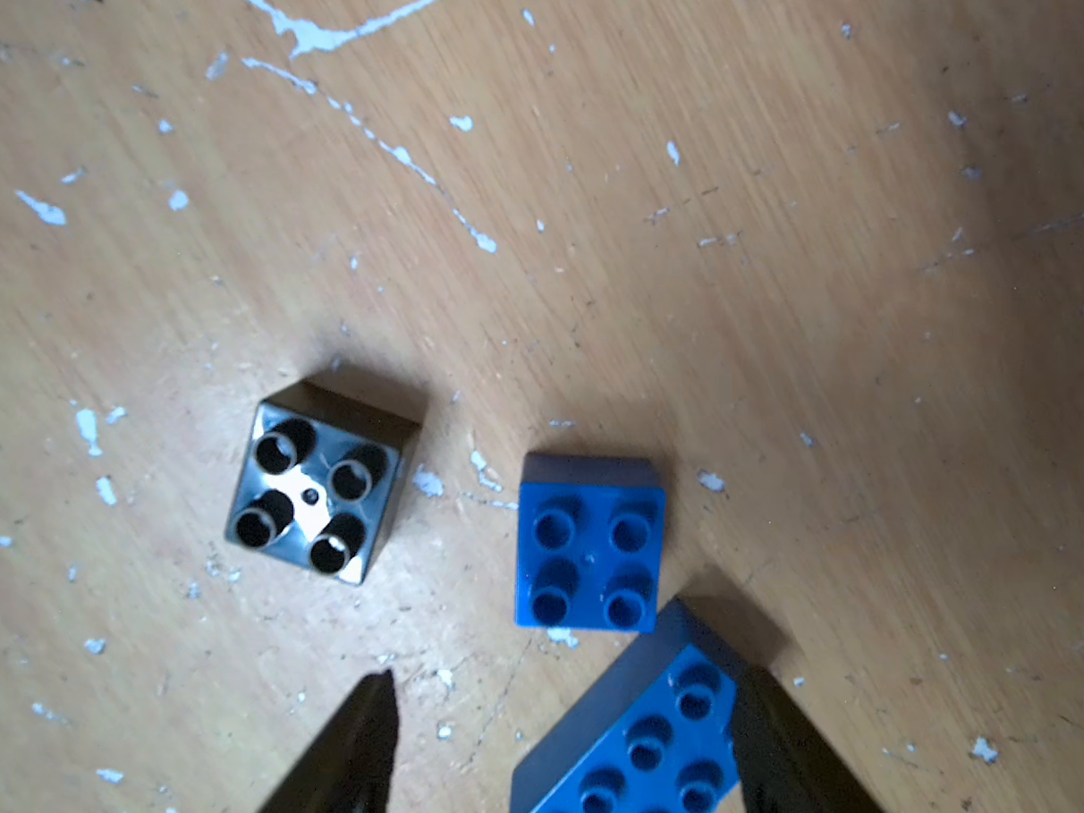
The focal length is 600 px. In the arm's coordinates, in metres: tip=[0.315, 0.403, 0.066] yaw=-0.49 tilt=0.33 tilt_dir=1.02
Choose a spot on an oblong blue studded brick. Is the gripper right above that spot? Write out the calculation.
Oblong blue studded brick: pixel (629, 766)
Spot straight below the gripper: (549, 594)
Offset right in the image ≈ 0.018 m
Offset up in the image ≈ -0.039 m
Image right, in the arm's axes = (cos(yaw), sin(yaw)) = (cos(-0.49), sin(-0.49)) = (0.882, -0.471)
Image up, in the arm's axes = (-sin(yaw), cos(yaw)) = (0.471, 0.882)
Move = offset right × image right + offset up × image up = 0.018 × (0.882, -0.471) + (-0.039) × (0.471, 0.882) = (-0.002, -0.043) m
New position = tip + move = (0.315, 0.403) + (-0.002, -0.043) = (0.313, 0.360) m
Distance to move = √((-0.002)² + (-0.043)²) = 0.043 m
Lined up (within 0.02 m)? 0.043 ≥ 0.02, so no
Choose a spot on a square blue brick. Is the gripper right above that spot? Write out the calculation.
Square blue brick: pixel (586, 546)
Spot straight below the gripper: (549, 594)
Offset right in the image ≈ 0.007 m
Offset up in the image ≈ 0.010 m
Image right, in the arm's axes = (cos(yaw), sin(yaw)) = (cos(-0.49), sin(-0.49)) = (0.882, -0.471)
Image up, in the arm's axes = (-sin(yaw), cos(yaw)) = (0.471, 0.882)
Move = offset right × image right + offset up × image up = 0.007 × (0.882, -0.471) + 0.010 × (0.471, 0.882) = (0.011, 0.006) m
New position = tip + move = (0.315, 0.403) + (0.011, 0.006) = (0.326, 0.409) m
Distance to move = √(0.011² + 0.006²) = 0.013 m
Lined up (within 0.02 m)? 0.013 < 0.02, so yes
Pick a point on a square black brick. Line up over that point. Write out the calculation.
Square black brick: pixel (320, 485)
Spot straight below the gripper: (549, 594)
Offset right in the image ≈ -0.049 m
Offset up in the image ≈ 0.022 m
Image right, in the arm's axes = (cos(yaw), sin(yaw)) = (cos(-0.49), sin(-0.49)) = (0.882, -0.471)
Image up, in the arm's axes = (-sin(yaw), cos(yaw)) = (0.471, 0.882)
Move = offset right × image right + offset up × image up = -0.049 × (0.882, -0.471) + 0.022 × (0.471, 0.882) = (-0.033, 0.042) m
New position = tip + move = (0.315, 0.403) + (-0.033, 0.042) = (0.282, 0.445) m
Distance to move = √((-0.033)² + 0.042²) = 0.053 m
Lined up before moving (within 0.02 m)? 0.053 ≥ 0.02, so no
